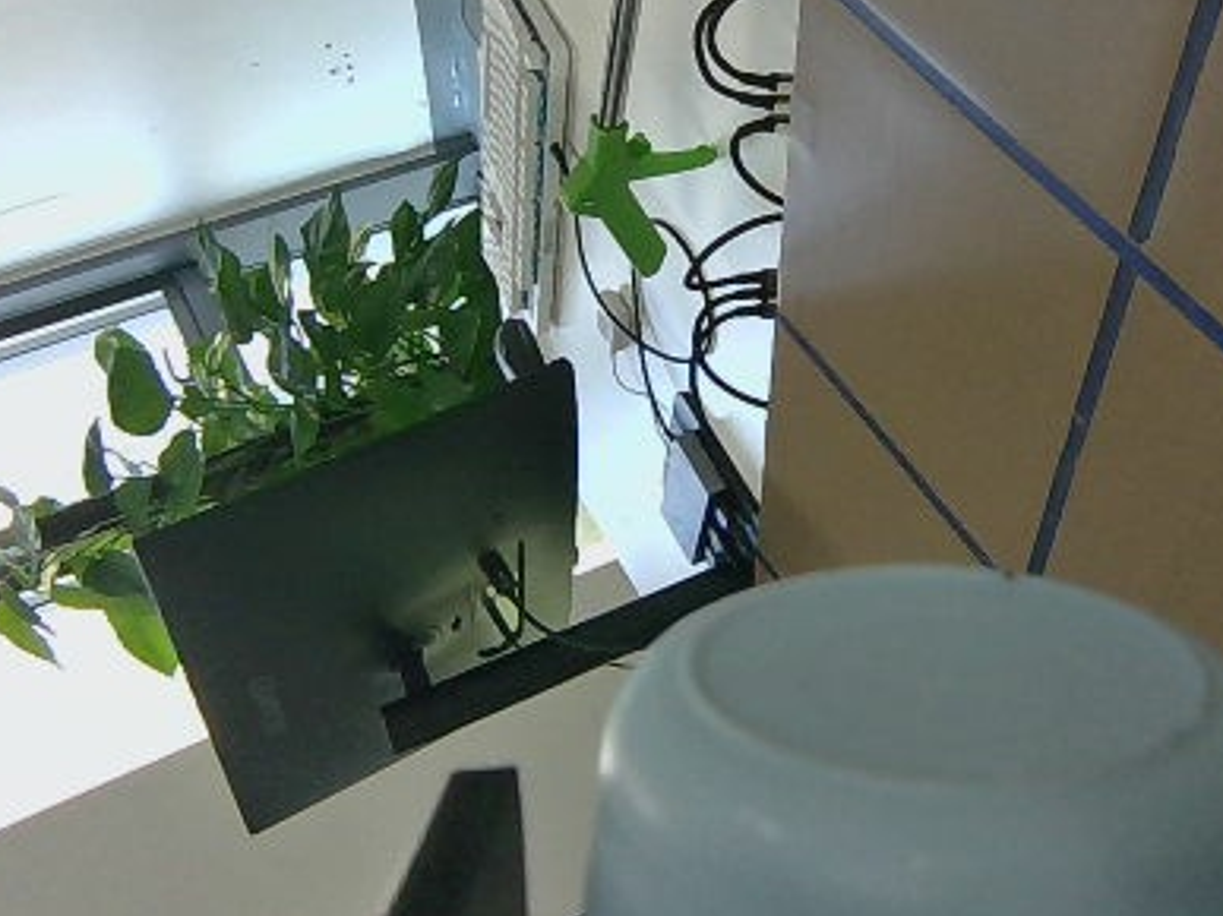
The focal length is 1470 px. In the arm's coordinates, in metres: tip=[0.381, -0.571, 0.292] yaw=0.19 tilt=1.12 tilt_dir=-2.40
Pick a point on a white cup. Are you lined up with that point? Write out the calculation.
White cup: pixel (924, 807)
Where the gripper would land if lowered vertically: right of the picture
Gap right in the picture ≈ 0.025 m (as if seen from straight overhead; perspective puts the point's pixel left of the landing spot)
Gap up in the picture ≈ 0.042 m
Picture right, in the arm's axes = (cos(yaw), sin(yaw)) = (cos(0.19), sin(0.19)) = (0.982, 0.189)
Picture up, in the arm's axes = (-sin(yaw), cos(yaw)) = (-0.189, 0.982)
Move = gap right × picture right + gap up × picture up = 0.025 × (0.982, 0.189) + 0.042 × (-0.189, 0.982) = (0.017, 0.046) m
New position = tip + move = (0.381, -0.571) + (0.017, 0.046) = (0.398, -0.525) m
Distance to move = √(0.017² + 0.046²) = 0.049 m
Lined up (within 0.02 m)? 0.049 ≥ 0.02, so no
